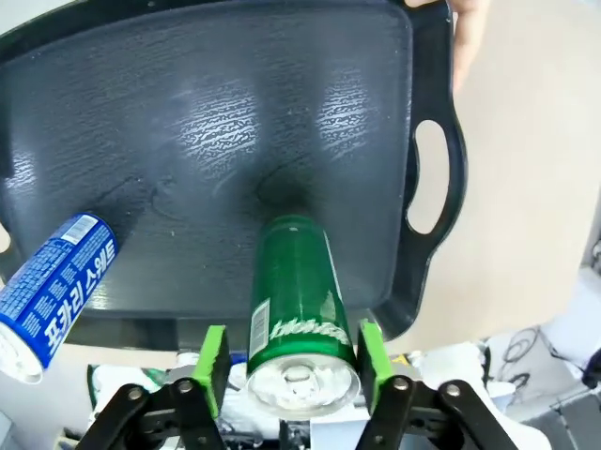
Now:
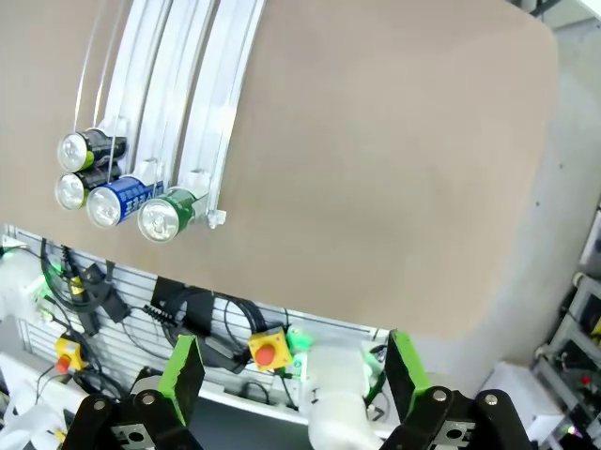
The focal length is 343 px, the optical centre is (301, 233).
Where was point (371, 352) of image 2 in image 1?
hidden
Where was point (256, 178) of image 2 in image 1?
hidden
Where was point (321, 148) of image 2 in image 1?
[423, 219]
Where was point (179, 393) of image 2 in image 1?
on the gripper
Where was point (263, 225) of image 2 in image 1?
hidden
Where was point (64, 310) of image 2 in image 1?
hidden
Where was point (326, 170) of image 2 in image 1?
hidden
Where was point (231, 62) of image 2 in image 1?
hidden
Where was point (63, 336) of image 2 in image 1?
hidden
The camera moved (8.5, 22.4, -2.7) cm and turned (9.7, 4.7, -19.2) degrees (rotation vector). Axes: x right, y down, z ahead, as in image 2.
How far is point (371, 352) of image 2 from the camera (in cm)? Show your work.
Match in image 1: hidden, so can't triangulate
Depth ≈ 73.4 cm
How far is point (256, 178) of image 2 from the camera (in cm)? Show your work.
Match in image 1: hidden, so can't triangulate
Depth ≈ 48.9 cm
